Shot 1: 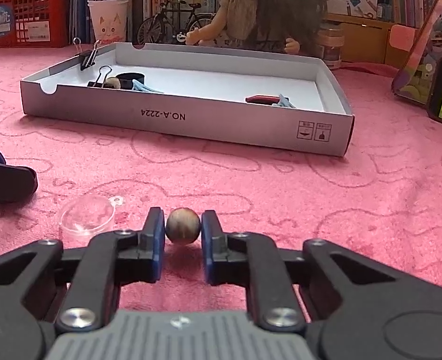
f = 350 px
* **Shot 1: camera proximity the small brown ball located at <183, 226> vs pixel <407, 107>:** the small brown ball located at <183, 226>
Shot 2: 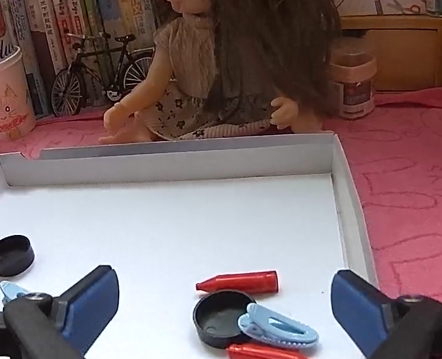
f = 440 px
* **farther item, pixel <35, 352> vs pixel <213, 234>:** pixel <213, 234>
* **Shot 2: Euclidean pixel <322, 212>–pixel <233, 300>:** 99 millimeters
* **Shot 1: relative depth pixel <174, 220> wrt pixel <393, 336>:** 96 millimeters
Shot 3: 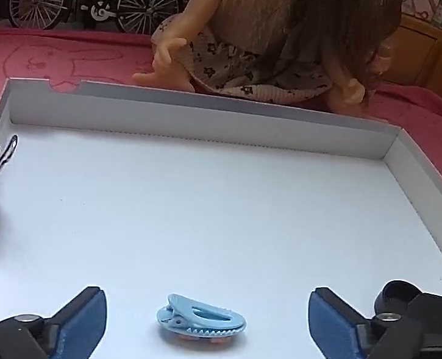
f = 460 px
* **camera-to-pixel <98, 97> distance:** 279 millimeters
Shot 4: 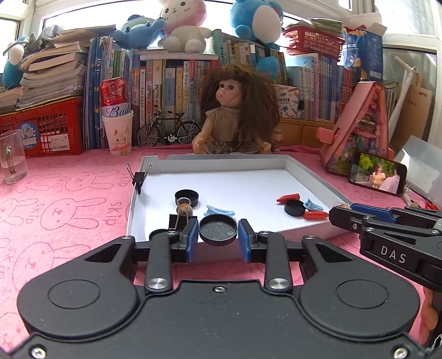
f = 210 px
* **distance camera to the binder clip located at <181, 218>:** 232 millimeters
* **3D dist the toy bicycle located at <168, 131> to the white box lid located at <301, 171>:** 340 millimeters
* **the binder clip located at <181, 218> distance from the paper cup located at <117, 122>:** 295 millimeters
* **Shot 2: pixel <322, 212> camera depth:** 295 millimeters
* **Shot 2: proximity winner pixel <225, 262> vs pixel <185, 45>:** pixel <225, 262>
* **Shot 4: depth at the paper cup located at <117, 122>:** 400 millimeters
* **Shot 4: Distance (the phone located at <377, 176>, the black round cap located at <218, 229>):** 429 millimeters
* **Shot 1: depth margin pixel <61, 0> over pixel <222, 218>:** 387 millimeters
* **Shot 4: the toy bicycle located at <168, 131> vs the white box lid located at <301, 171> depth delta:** 135 millimeters
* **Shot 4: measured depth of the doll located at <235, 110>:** 445 millimeters
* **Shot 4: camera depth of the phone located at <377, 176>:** 379 millimeters
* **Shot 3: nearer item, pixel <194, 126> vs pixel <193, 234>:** pixel <193, 234>
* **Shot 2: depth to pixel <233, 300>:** 230 millimeters
